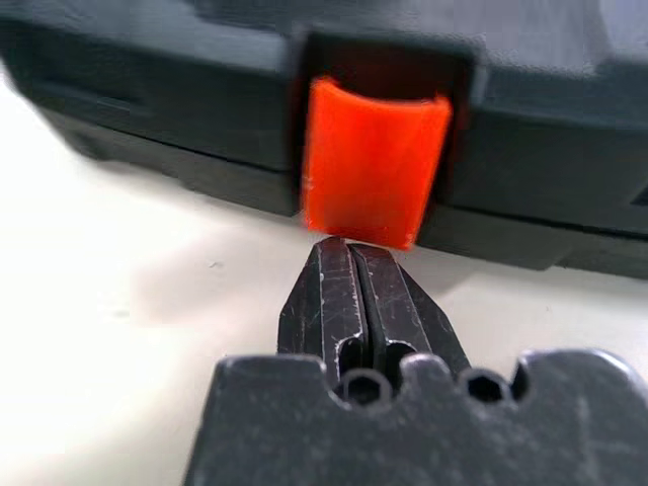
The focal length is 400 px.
<question>Compute the depth of the spot at pixel (582,73) in camera coordinates.
A. 12.1 cm
B. 2.6 cm
C. 7.3 cm
D. 4.4 cm</question>
<answer>C</answer>
<question>Need depth of the spot at pixel (231,332) from the camera.
A. 10.6 cm
B. 5.6 cm
C. 3.0 cm</question>
<answer>A</answer>
<question>Does the spot at pixel (320,452) or the spot at pixel (530,259) sit farther from the camera?
A. the spot at pixel (530,259)
B. the spot at pixel (320,452)</question>
<answer>A</answer>
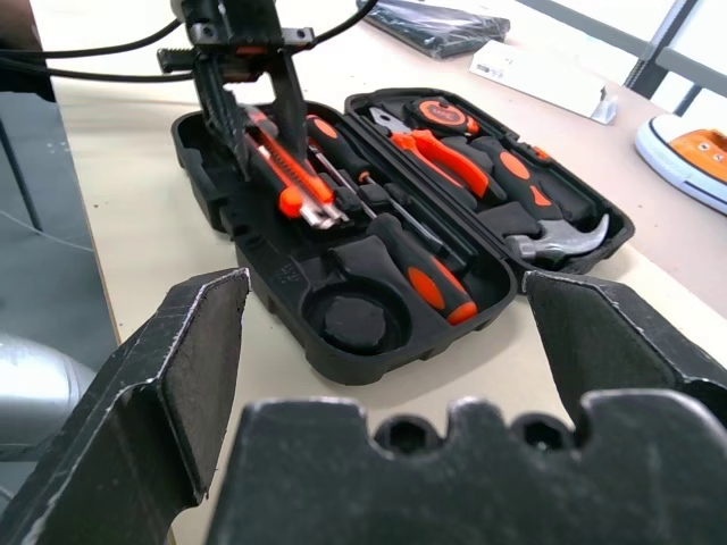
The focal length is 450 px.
<question>Compute the depth of the spot at pixel (82,479) in camera coordinates.
A. 5.2 cm
B. 11.1 cm</question>
<answer>A</answer>
<question>Need depth of the spot at pixel (342,377) from the camera.
A. 21.7 cm
B. 14.7 cm
C. 31.8 cm
D. 10.0 cm</question>
<answer>A</answer>
<question>Does the spot at pixel (115,305) or the spot at pixel (683,508) sit farther from the camera?
A. the spot at pixel (115,305)
B. the spot at pixel (683,508)</question>
<answer>A</answer>
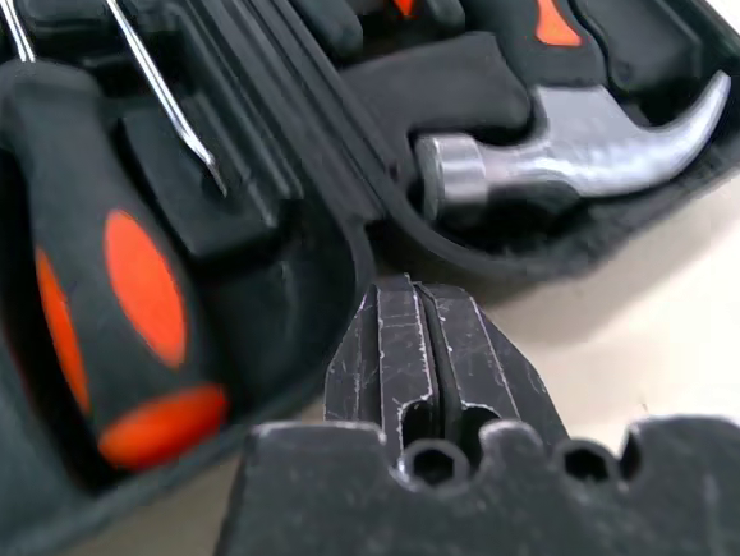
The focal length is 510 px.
<question>Compute the depth of the spot at pixel (306,221) in camera coordinates.
A. 95.5 cm
B. 23.1 cm
C. 46.9 cm
D. 11.3 cm</question>
<answer>D</answer>
<question>Need depth of the spot at pixel (279,73) from the camera.
A. 17.8 cm
B. 12.1 cm</question>
<answer>B</answer>
<question>Does the spot at pixel (697,381) or the spot at pixel (69,546) sit farther from the camera?
A. the spot at pixel (69,546)
B. the spot at pixel (697,381)</question>
<answer>B</answer>
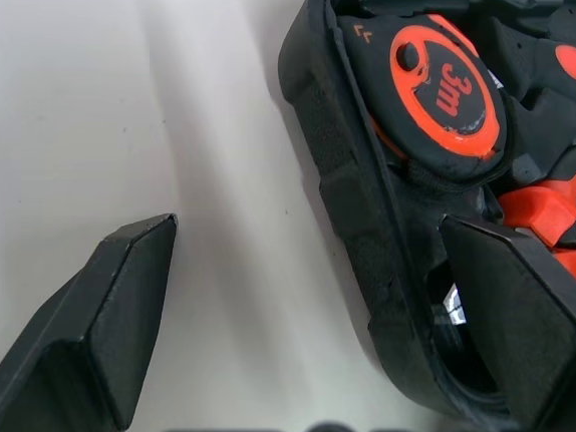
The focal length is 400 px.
<question>Compute the depth of the spot at pixel (523,129) in camera coordinates.
A. 21.5 cm
B. 12.8 cm</question>
<answer>B</answer>
<question>Need depth of the spot at pixel (191,173) from the camera.
A. 5.0 cm
B. 51.6 cm
C. 10.8 cm
D. 23.6 cm</question>
<answer>C</answer>
